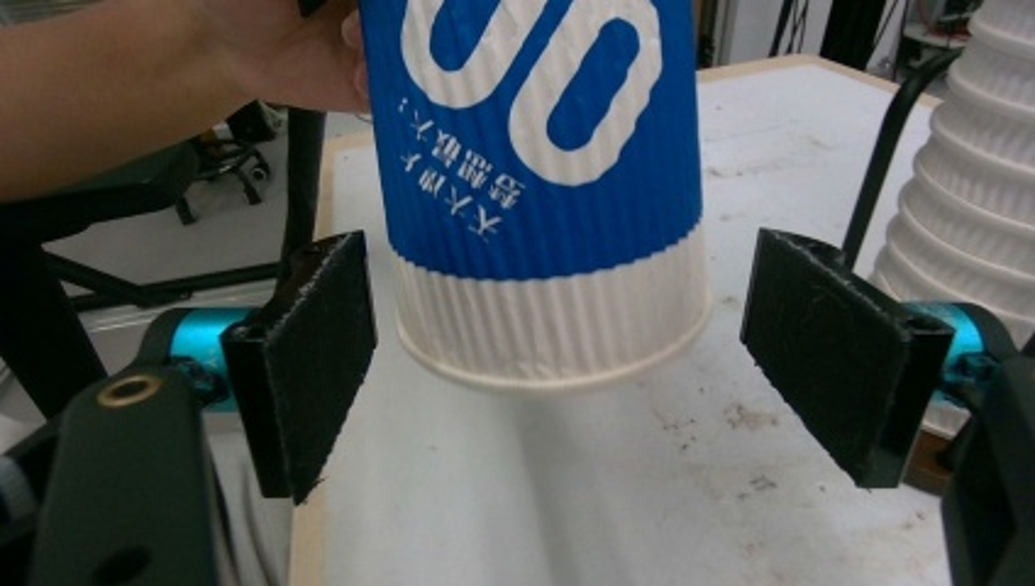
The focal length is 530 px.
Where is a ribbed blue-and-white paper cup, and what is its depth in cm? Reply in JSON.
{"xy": [533, 98], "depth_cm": 9.1}
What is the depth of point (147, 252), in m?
1.691
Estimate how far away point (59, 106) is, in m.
0.271
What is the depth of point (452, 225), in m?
0.100
